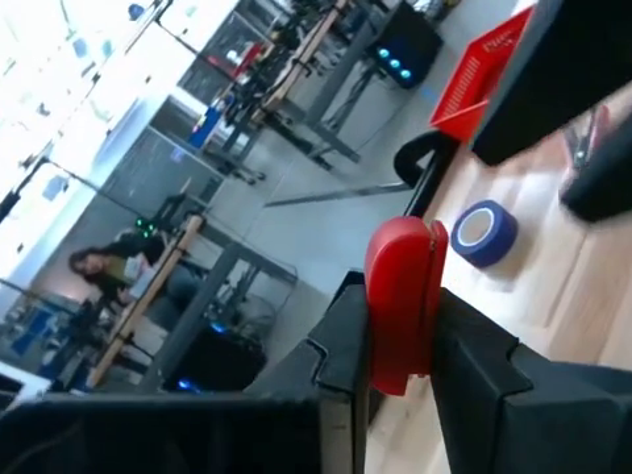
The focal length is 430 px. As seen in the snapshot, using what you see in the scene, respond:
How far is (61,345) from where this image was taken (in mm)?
3412

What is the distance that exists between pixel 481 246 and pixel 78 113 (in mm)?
4318

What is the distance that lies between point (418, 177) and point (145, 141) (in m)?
3.944

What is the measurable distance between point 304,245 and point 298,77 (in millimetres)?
1401

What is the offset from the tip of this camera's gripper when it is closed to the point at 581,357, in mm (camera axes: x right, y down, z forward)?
(156, 61, 158)

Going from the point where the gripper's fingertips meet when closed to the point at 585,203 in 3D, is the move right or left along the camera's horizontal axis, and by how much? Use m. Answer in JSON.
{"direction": "right", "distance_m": 0.036}

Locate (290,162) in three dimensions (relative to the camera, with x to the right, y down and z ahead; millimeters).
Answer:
(-259, -787, 4583)

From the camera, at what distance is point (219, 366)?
2850mm

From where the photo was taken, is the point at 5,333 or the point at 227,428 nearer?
the point at 227,428

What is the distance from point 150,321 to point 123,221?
1105 millimetres

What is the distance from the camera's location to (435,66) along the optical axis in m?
3.310

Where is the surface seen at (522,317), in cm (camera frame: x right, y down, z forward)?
(16.5, 6.5, 32.4)

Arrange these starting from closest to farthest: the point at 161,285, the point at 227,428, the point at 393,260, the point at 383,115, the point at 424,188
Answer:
the point at 227,428, the point at 393,260, the point at 424,188, the point at 161,285, the point at 383,115

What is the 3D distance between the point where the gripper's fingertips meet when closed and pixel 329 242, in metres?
3.037

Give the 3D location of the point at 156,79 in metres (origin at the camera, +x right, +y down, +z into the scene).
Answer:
(-1.456, -1.445, 4.084)

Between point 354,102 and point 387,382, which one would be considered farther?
point 354,102

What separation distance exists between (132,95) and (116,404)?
177.56 inches

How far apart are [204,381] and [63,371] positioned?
4.083 ft

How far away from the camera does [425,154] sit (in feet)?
1.887

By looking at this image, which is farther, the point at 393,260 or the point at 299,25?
the point at 299,25

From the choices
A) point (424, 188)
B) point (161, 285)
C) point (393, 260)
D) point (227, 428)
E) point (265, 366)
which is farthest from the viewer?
point (161, 285)

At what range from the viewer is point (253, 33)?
4.234 meters

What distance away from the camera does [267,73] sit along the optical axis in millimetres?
3945

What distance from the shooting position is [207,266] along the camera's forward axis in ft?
11.412

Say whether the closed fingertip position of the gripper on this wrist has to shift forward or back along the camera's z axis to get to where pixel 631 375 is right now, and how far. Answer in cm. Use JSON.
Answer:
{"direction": "forward", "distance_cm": 10.1}

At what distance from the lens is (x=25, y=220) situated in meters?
3.790

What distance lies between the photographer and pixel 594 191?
83 mm
